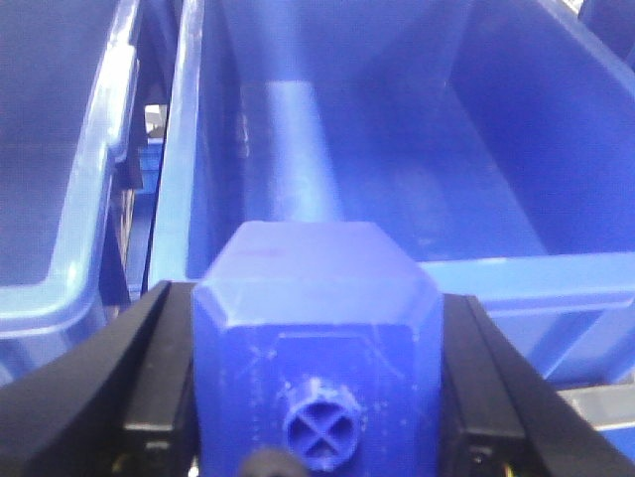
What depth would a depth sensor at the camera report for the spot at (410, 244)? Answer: Approx. 470 mm.
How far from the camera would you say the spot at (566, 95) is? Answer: Approx. 441 mm.
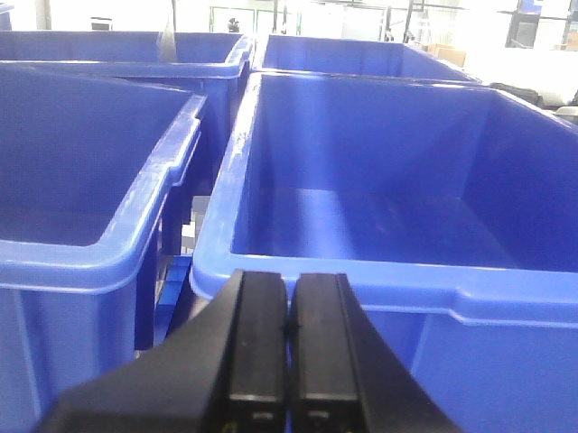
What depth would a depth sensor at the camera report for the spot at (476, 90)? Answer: Approx. 626 mm.
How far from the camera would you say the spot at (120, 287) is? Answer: Approx. 208 mm.
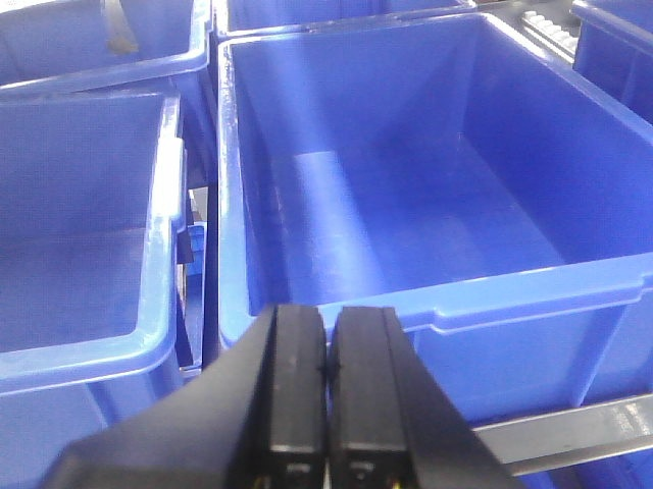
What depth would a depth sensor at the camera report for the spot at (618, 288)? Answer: Approx. 293 mm.
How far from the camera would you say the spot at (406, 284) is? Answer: Approx. 518 mm.
